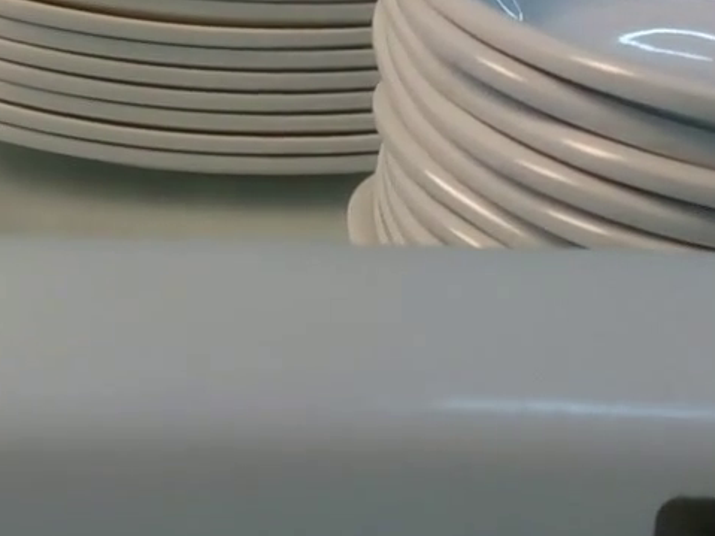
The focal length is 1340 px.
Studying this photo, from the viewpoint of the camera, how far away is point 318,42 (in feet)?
1.233

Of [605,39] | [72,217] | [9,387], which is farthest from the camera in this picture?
[72,217]

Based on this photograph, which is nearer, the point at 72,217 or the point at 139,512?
the point at 139,512

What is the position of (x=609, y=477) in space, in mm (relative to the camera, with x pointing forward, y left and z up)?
(135, -24, -20)

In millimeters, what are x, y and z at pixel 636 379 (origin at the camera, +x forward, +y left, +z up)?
(138, -28, -11)

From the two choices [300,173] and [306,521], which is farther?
[300,173]

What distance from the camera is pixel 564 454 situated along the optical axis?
0.134 m

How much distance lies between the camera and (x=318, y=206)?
16.47 inches

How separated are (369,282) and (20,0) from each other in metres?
0.251

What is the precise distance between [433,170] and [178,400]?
105 millimetres

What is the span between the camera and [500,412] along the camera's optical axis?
5.25 inches

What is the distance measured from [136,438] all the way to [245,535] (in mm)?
16

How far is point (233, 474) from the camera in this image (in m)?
0.131

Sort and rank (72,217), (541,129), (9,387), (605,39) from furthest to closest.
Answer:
(72,217) > (605,39) > (541,129) > (9,387)

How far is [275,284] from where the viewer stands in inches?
5.67

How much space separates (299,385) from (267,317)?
10 mm

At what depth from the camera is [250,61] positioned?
1.231 ft

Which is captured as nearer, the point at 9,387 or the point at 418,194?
the point at 9,387

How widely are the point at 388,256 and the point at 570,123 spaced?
0.065 m

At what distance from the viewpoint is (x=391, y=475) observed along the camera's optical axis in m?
0.132

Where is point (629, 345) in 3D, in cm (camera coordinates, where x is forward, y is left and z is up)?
(14.2, -2.8, -0.8)

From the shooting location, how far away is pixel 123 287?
14.1 centimetres
